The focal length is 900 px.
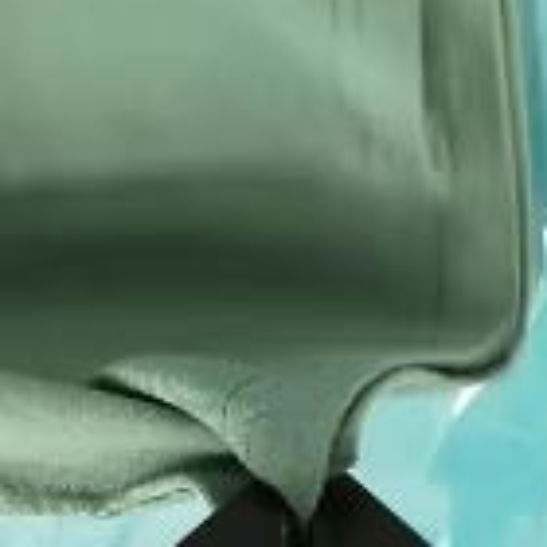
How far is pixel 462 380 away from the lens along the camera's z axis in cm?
30.5

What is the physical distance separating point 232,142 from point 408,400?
11.1 centimetres

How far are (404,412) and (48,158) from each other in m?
0.15

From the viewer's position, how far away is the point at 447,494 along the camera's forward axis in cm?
32.5

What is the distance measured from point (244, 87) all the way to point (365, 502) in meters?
0.16

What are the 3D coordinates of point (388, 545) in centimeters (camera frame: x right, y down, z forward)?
(1.6, 3.9, 12.5)

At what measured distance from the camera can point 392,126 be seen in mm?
276

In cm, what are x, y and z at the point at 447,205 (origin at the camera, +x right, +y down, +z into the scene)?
(5.4, -2.1, 28.1)

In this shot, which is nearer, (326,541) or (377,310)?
(326,541)

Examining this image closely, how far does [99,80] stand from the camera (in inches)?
10.97

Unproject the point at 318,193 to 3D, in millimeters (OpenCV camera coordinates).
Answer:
(14, -25, 280)

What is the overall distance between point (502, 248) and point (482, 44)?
0.203ft

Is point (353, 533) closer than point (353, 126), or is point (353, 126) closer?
point (353, 533)

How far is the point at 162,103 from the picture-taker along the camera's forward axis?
0.28 metres

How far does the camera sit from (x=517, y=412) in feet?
1.01

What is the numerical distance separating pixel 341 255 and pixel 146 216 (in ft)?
0.21

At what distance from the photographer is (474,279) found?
0.29m

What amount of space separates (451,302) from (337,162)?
0.190 ft

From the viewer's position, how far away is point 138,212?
0.28 metres

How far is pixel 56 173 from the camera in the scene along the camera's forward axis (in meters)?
0.28

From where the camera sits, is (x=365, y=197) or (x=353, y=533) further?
(x=365, y=197)
